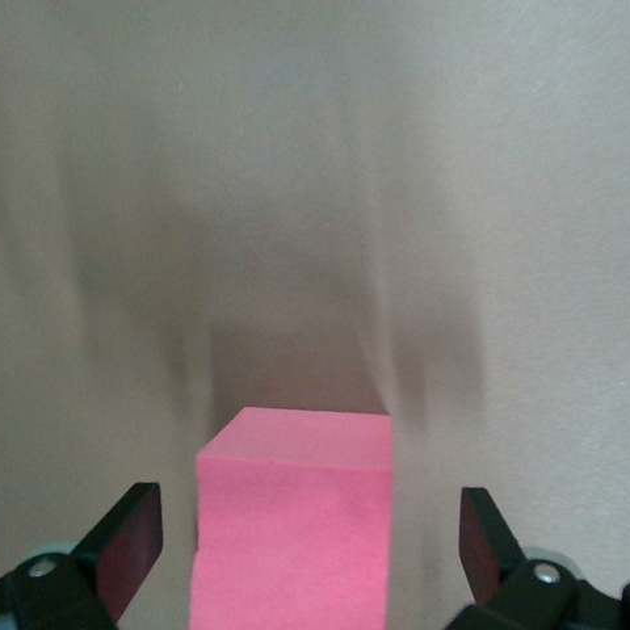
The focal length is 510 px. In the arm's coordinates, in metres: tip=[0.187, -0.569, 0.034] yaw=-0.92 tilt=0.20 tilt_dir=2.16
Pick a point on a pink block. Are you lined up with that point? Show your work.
Pink block: at (294, 482)
Where the gripper would land: (312, 513)
Offset right in the picture ≈ 0.002 m
Offset up in the picture ≈ 0.019 m
Picture right, in the arm's axes = (cos(yaw), sin(yaw)) = (cos(-0.92), sin(-0.92)) = (0.606, -0.796)
Picture up, in the arm's axes = (-sin(yaw), cos(yaw)) = (0.796, 0.606)
Move = offset right × picture right + offset up × picture up = 0.002 × (0.606, -0.796) + 0.019 × (0.796, 0.606) = (0.016, 0.010) m
Goal = tip + move = (0.187, -0.569) + (0.016, 0.010) = (0.203, -0.559) m
Length of the move = √(0.016² + 0.010²) = 0.019 m
Lined up (within 0.02 m)? 0.019 < 0.02, so yes
